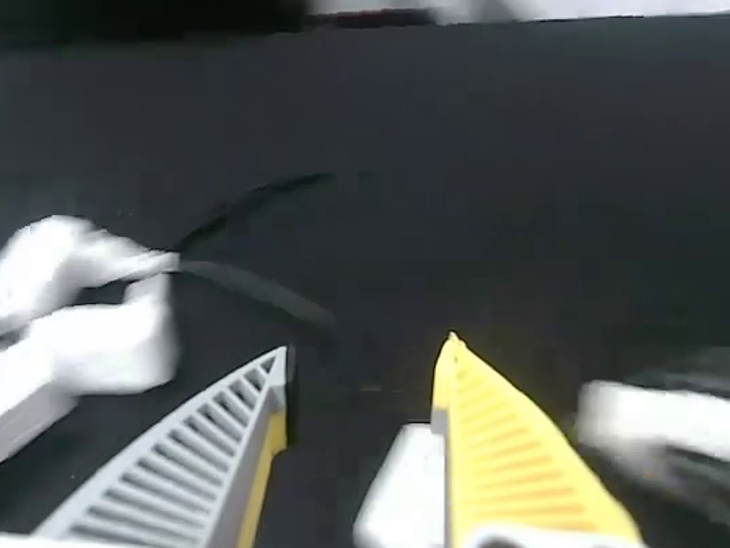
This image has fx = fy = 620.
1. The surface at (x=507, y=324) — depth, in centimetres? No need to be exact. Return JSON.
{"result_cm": 32}
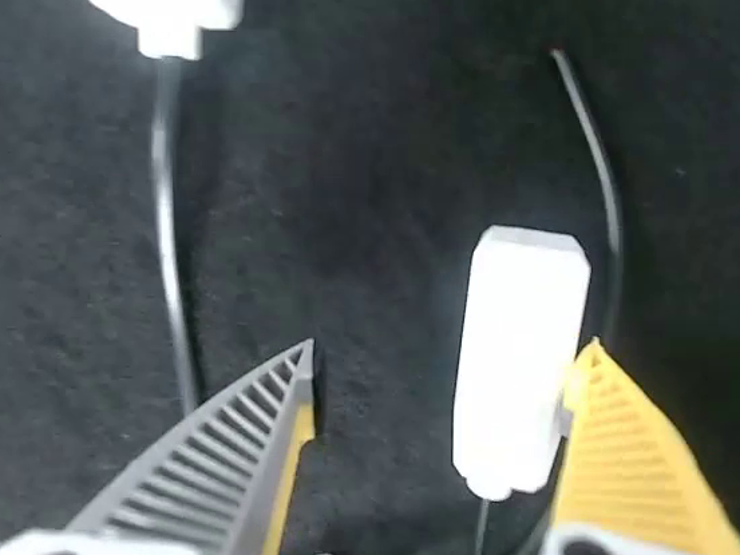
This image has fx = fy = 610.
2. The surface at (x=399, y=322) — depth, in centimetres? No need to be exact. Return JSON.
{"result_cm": 15}
